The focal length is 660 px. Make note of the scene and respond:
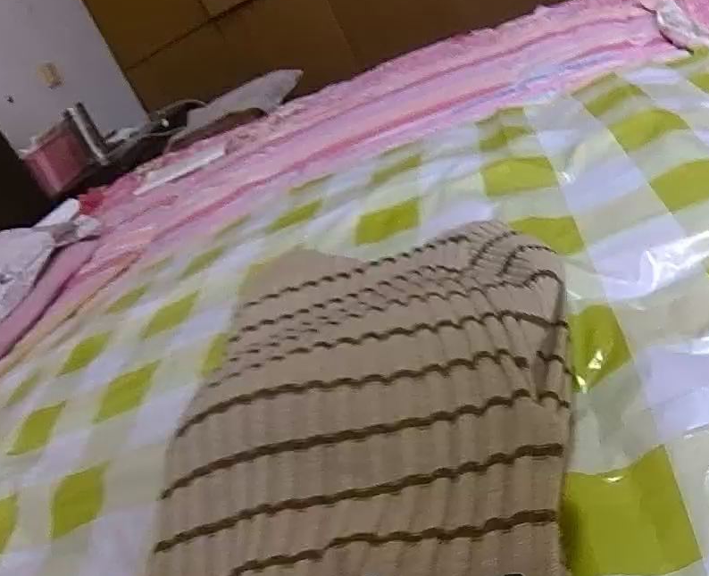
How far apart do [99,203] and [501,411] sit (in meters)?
1.479

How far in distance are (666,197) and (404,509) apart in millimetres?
279

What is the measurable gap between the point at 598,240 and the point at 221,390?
0.771 feet

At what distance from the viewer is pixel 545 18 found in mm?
1147

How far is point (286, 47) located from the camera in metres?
2.404

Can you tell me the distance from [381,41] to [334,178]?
1.800 meters

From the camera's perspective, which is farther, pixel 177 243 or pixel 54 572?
pixel 177 243

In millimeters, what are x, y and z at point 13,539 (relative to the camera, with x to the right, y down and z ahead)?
(-257, 168, 418)

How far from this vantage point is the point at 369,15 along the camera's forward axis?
7.574 ft

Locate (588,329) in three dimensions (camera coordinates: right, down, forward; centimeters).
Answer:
(11.7, 1.8, 32.0)

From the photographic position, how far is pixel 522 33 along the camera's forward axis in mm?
1069

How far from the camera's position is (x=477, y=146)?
0.613 m

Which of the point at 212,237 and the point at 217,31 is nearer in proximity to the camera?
the point at 212,237

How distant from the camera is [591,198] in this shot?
0.432 meters

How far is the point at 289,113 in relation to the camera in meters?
1.345

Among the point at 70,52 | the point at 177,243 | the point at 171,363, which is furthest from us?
the point at 70,52

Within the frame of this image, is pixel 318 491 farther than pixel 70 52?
No

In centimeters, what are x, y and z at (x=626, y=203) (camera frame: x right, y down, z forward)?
(17.3, -6.1, 40.5)

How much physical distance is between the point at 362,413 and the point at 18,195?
164.6cm

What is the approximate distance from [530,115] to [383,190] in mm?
183

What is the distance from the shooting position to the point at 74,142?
5.851 feet

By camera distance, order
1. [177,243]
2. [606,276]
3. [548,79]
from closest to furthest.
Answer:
1. [606,276]
2. [548,79]
3. [177,243]

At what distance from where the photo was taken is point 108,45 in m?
2.470
